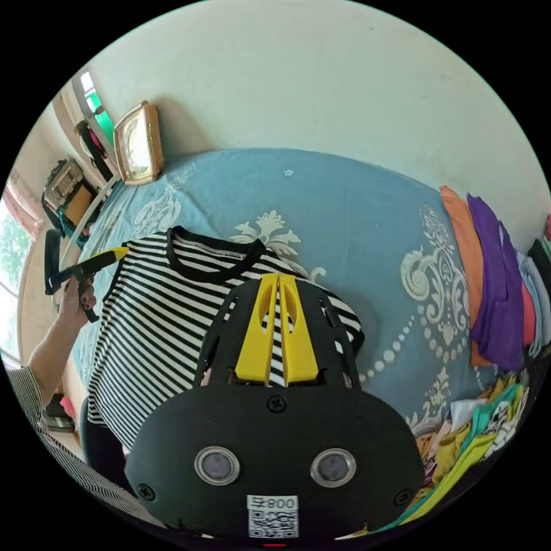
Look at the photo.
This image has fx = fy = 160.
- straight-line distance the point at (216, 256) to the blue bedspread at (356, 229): 35 cm
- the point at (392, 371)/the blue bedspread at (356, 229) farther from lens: the blue bedspread at (356, 229)
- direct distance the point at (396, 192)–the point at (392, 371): 51 cm
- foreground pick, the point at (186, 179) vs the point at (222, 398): the point at (222, 398)
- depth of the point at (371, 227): 35 cm
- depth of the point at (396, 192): 38 cm
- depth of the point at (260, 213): 41 cm
